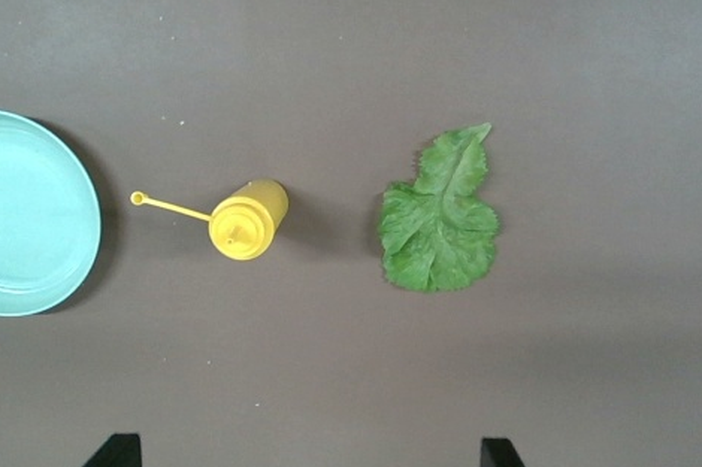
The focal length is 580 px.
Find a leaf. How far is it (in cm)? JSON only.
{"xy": [438, 230], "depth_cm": 55.1}
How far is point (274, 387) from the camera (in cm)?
59.8
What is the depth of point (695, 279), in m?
0.57
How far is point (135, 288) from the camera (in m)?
0.58
